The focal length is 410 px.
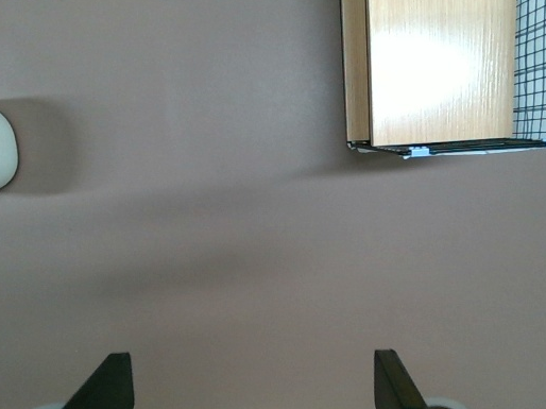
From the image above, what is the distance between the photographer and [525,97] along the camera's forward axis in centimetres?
42.3

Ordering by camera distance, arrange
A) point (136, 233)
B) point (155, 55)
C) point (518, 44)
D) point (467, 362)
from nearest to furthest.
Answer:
point (518, 44) → point (155, 55) → point (136, 233) → point (467, 362)

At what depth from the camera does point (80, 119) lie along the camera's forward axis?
23.36 inches

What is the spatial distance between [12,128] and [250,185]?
0.352 meters

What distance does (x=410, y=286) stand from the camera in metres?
0.641

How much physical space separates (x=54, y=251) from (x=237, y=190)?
0.294m

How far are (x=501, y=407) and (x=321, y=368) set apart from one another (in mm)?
322

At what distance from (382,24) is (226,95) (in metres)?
0.248

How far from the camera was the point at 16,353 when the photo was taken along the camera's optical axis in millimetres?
652

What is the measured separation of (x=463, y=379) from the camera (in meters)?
0.670

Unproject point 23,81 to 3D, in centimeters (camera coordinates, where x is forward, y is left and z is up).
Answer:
(58.3, 35.2, 17.4)

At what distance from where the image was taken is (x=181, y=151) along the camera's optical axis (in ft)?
1.977

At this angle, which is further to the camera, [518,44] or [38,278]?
[38,278]

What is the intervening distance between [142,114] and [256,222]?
0.228 m

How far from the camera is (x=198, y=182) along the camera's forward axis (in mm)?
610

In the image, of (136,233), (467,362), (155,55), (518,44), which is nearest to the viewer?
(518,44)

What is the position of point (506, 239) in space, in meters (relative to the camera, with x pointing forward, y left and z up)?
(0.630, -0.366, -0.055)

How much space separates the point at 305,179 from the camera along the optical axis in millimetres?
611

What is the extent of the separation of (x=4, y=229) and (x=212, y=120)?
1.165 feet

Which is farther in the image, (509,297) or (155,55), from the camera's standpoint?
(509,297)

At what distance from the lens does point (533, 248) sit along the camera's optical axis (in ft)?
2.074

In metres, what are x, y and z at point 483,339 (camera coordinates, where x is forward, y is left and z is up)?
(0.658, -0.346, -0.222)

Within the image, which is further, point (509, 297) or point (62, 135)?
point (509, 297)
